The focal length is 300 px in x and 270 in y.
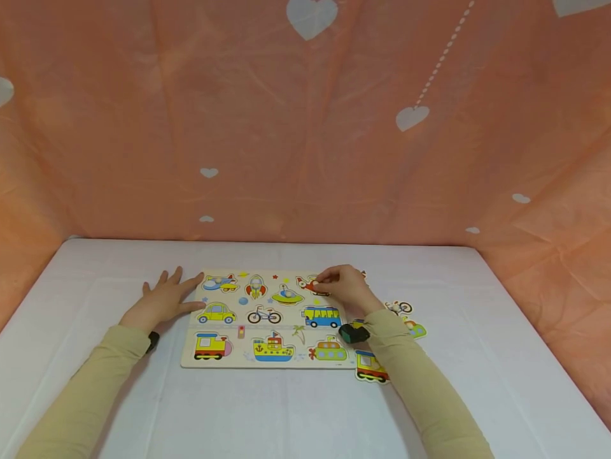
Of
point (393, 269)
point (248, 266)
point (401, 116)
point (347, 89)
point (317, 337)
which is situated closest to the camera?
point (347, 89)

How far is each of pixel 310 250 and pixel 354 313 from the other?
19.0 centimetres

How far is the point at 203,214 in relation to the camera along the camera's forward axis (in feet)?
2.034

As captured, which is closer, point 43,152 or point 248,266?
point 43,152

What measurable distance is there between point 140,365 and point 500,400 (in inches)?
23.47

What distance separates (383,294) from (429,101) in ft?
1.368

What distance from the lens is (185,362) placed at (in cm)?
48.6

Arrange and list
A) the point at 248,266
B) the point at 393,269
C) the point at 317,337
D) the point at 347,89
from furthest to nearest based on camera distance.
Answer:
the point at 393,269, the point at 248,266, the point at 317,337, the point at 347,89

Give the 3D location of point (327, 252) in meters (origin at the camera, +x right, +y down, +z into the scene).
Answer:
(0.050, 0.063, 0.737)

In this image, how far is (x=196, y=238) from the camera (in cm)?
69.1

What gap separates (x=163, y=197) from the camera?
1.880 ft

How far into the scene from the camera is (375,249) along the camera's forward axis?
0.772 meters

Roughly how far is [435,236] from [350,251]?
0.215 metres

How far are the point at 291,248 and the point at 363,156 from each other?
0.984ft

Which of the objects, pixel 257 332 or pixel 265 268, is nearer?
pixel 257 332

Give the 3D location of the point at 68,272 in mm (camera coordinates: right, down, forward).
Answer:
(-490, 99, 571)

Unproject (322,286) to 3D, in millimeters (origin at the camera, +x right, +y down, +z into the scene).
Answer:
(33, 131, 628)

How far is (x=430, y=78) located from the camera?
0.467 metres

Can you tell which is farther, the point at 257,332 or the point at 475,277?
the point at 475,277

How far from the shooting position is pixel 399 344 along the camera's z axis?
1.576 feet

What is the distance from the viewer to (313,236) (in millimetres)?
712

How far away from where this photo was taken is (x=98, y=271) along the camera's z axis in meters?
0.586

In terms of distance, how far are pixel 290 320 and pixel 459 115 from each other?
1.607 ft
